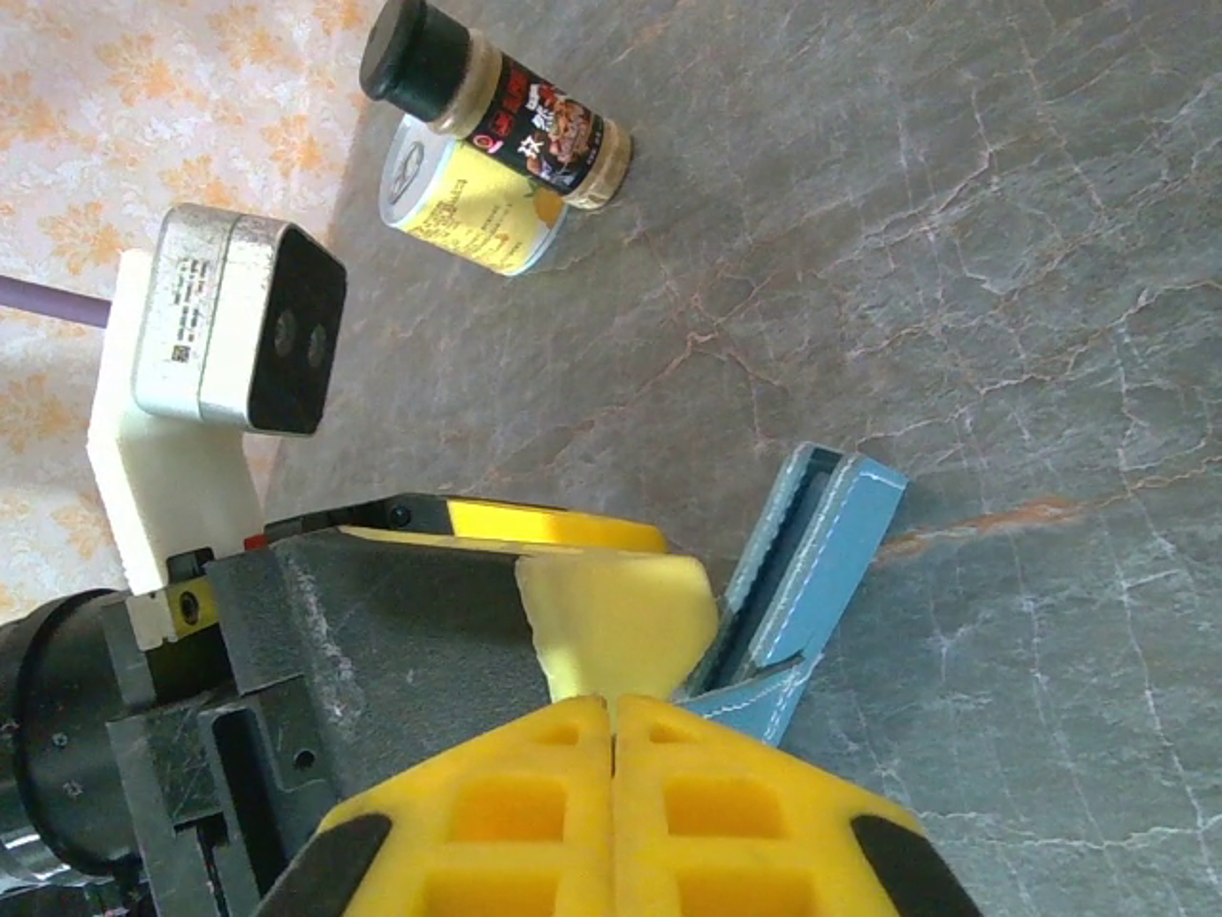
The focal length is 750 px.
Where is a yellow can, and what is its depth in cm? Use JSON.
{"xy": [447, 191], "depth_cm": 31.6}
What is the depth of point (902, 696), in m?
0.18
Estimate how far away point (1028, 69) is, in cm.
19.1
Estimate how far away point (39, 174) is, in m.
0.56
